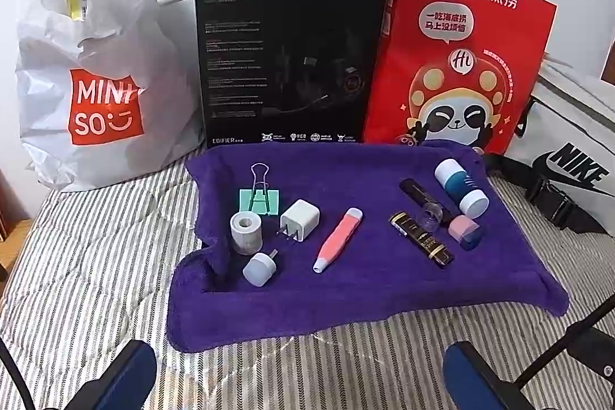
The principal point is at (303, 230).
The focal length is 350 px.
From the gripper camera's point of view, where exactly is the green binder clip? Please answer with x, y, z in centimeters using the axes x right, y up, z backward.
(-4.2, 4.7, -35.7)

Give the white charger's coordinates in the camera frame, in centimeters, with axes x right, y up, z backward.
(0.1, 2.3, -32.8)

Determine the vector, in centimeters, from the camera's origin to the tape roll, with components along x right, y up, z backward.
(-4.9, 1.0, -30.7)

Express the location of the small plug relative to the camera as a 3D vector in centimeters, with the axes being x right, y up, z backward.
(-3.3, -2.3, -29.5)

